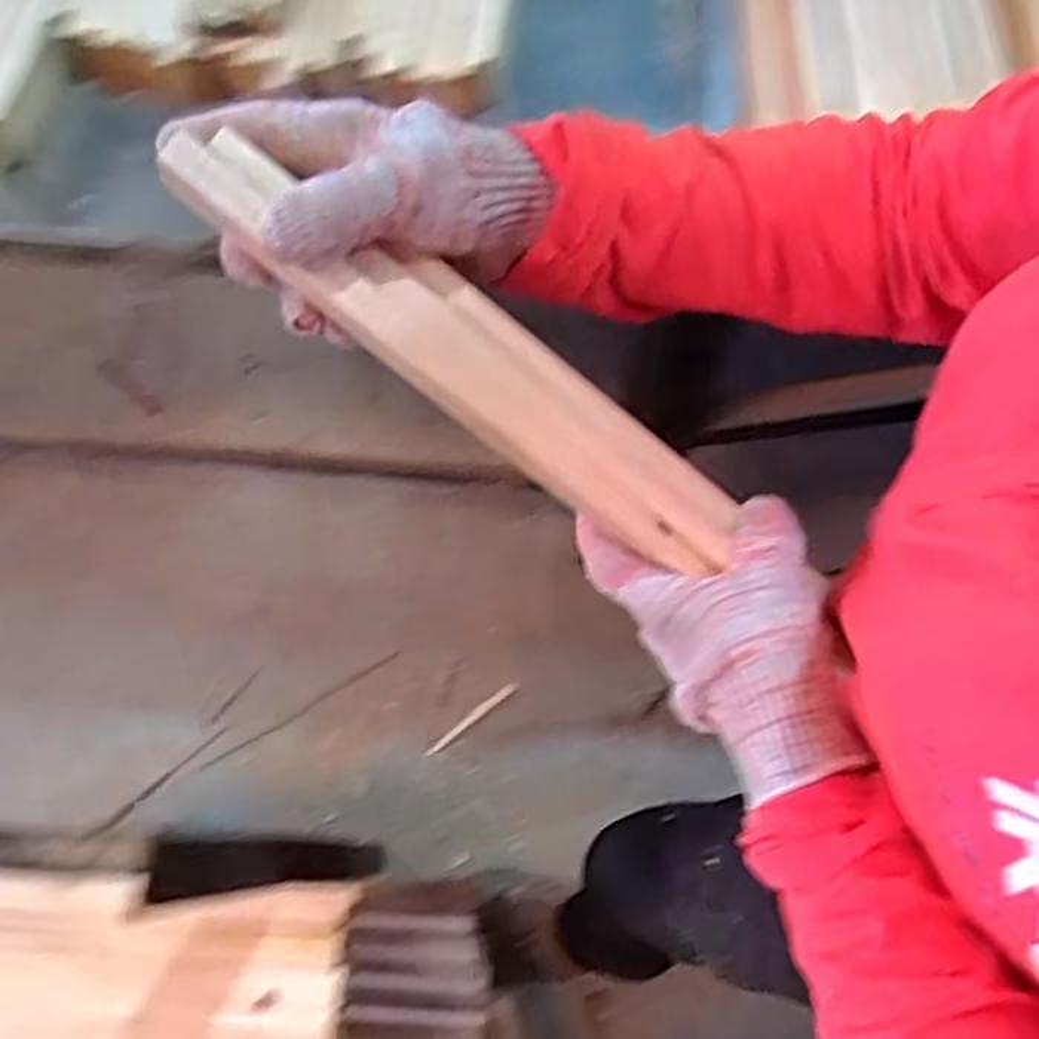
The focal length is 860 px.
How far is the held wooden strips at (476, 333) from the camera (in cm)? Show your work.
Endpoints: (183, 128), (727, 564)
Real span: about 29.2 cm
Apparent span = sqrt((727 - 183)^2 + (564 - 128)^2) = 697 px
Distance from the camera = focal length * real span / apparent span = 860 * 29.2 / 697 = 36.0 cm
